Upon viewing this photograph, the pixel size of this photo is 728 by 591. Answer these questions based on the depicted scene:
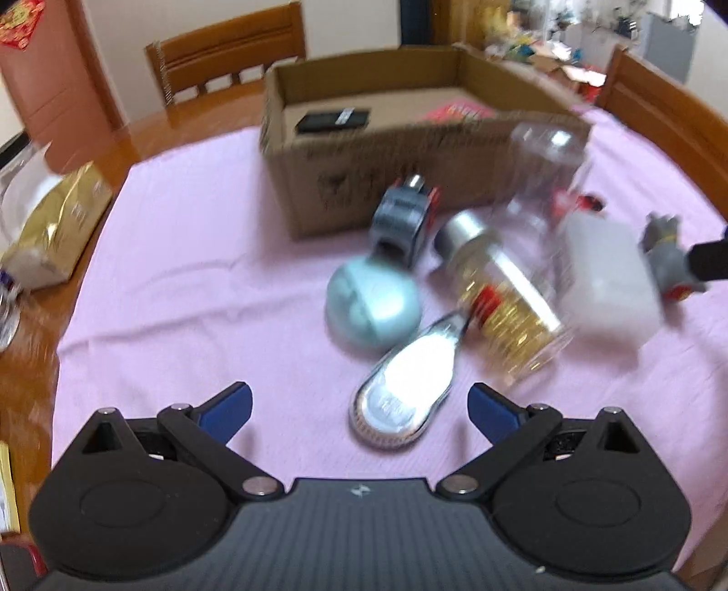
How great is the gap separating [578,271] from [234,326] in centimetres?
20.7

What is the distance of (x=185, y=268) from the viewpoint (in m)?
0.229

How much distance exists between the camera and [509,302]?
0.156 meters

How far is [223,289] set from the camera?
0.214m

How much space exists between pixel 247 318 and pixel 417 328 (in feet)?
0.335

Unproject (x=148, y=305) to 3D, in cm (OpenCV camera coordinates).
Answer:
(-15.3, 0.0, 21.1)

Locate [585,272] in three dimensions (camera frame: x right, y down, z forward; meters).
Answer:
(0.127, -0.019, 0.160)

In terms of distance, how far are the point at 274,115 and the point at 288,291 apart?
15.7 cm

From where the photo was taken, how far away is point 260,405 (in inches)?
6.65

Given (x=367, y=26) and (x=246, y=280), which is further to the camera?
(x=367, y=26)

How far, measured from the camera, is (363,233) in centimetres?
23.4

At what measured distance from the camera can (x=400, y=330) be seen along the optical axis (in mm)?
173

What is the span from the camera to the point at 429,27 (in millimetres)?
2815

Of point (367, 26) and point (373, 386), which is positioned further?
point (367, 26)

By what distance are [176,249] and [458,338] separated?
0.720 feet

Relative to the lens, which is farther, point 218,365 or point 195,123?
point 195,123

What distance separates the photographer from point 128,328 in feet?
0.656

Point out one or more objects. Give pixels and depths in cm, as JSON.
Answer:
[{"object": "silver oval case", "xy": [403, 389], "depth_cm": 16.1}]
